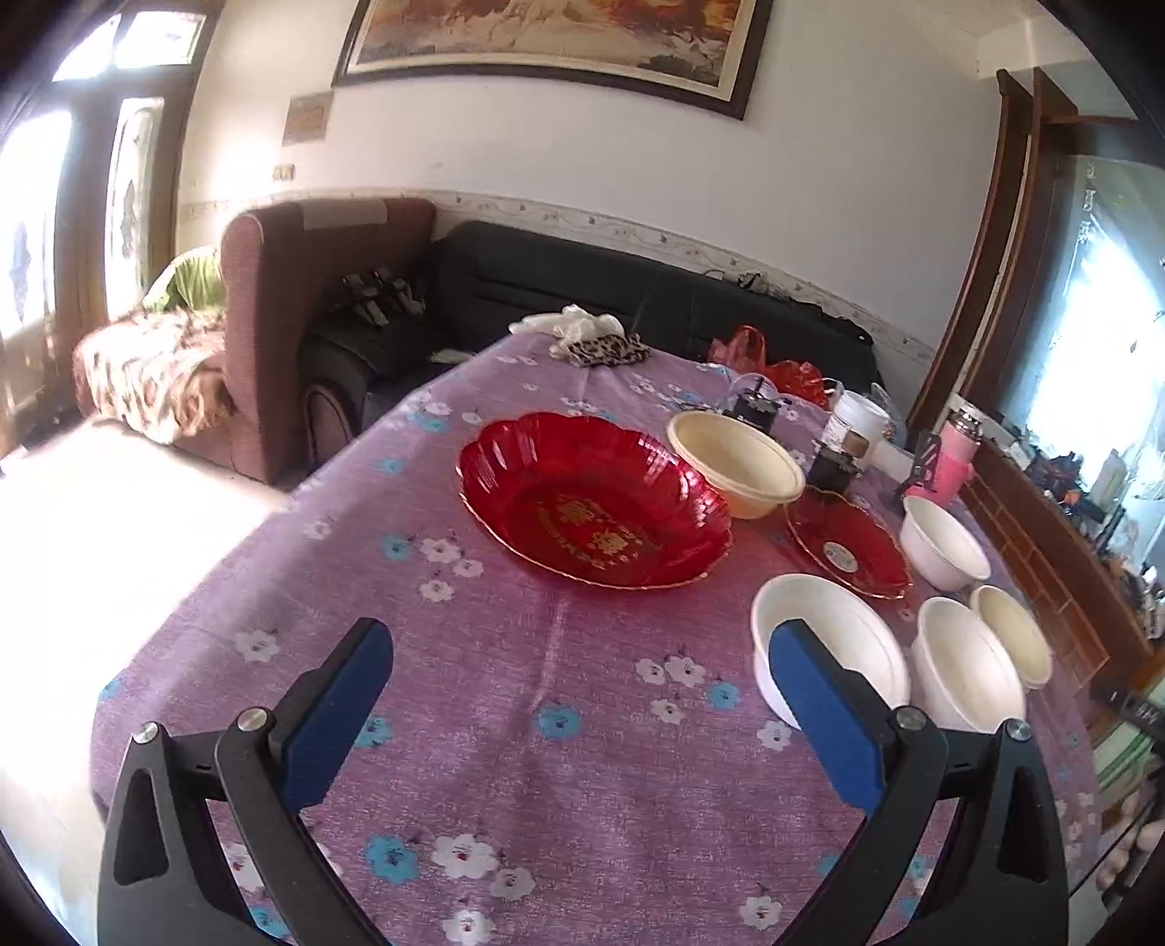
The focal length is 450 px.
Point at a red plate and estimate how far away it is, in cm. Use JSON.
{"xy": [594, 501], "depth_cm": 37.8}
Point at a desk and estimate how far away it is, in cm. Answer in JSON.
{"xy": [509, 698], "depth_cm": 21.5}
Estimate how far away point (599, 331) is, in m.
0.700
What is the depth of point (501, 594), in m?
0.276
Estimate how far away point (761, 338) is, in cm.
119.5
